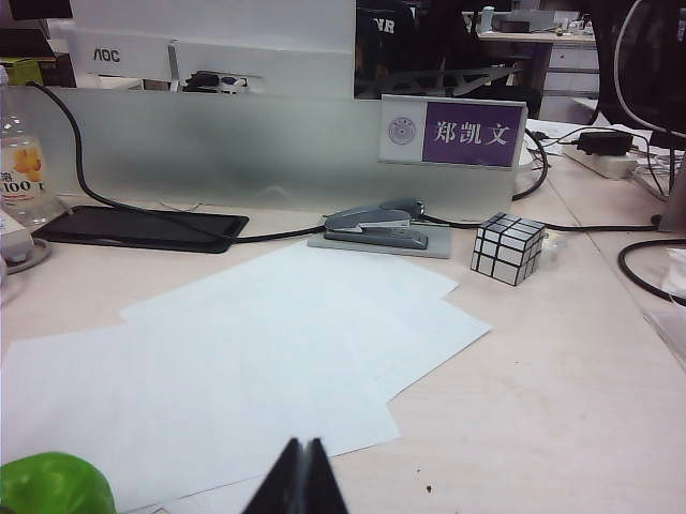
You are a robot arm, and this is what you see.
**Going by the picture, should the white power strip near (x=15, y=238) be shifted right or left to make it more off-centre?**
left

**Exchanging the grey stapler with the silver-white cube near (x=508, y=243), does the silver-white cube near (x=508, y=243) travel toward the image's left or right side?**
left

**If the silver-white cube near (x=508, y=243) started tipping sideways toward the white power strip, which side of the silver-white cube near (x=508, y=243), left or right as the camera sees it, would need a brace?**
left

